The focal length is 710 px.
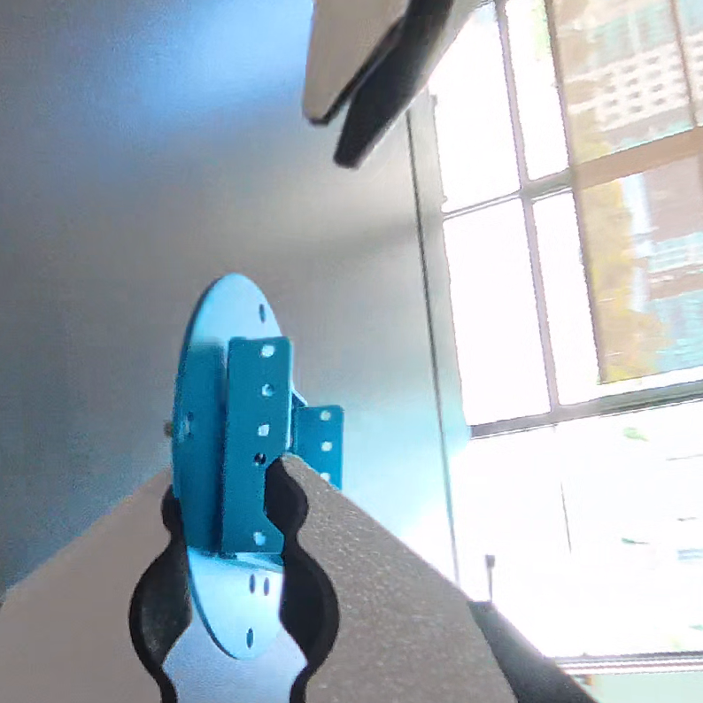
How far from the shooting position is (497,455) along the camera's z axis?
3.795 meters

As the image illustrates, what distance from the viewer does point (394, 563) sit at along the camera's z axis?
0.100 m

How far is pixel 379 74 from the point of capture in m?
0.196

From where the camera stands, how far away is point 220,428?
13.2cm
